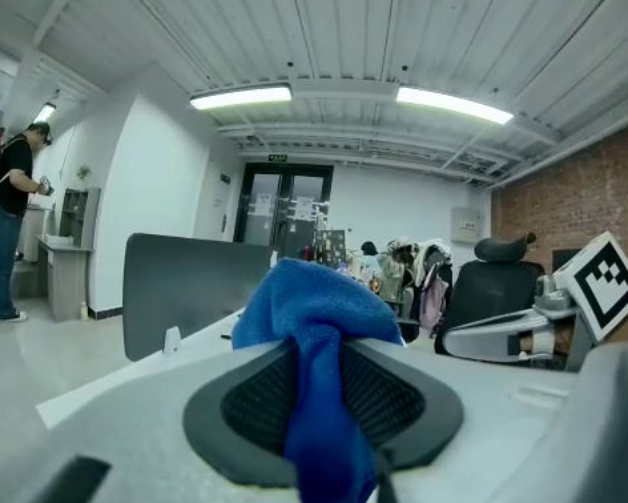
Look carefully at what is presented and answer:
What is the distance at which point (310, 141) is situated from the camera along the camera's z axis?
3.298 m

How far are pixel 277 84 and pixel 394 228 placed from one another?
9.604 ft

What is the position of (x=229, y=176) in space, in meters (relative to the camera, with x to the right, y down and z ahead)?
(-1.607, -1.424, 3.495)

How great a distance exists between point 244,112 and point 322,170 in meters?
1.836

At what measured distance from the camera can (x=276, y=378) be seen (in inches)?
3.07

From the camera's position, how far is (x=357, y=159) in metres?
3.270

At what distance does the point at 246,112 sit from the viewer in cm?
253.7

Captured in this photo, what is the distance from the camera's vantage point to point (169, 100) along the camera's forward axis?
177.8 centimetres

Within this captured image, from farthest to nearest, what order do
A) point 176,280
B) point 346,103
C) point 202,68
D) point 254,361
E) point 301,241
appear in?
point 301,241 → point 346,103 → point 202,68 → point 176,280 → point 254,361

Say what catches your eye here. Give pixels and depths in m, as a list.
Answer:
- cloth [318, 359]: 0.086 m

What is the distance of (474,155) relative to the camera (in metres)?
2.364

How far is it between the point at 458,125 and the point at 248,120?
298.4 centimetres

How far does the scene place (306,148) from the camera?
11.417 feet

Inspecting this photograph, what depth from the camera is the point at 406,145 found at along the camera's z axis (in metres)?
2.893

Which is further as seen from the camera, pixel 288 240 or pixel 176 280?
pixel 288 240

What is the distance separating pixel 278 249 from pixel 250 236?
3188 mm

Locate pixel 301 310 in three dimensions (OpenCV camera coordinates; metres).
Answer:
(-0.006, 0.028, 0.092)

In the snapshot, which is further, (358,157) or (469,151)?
(358,157)
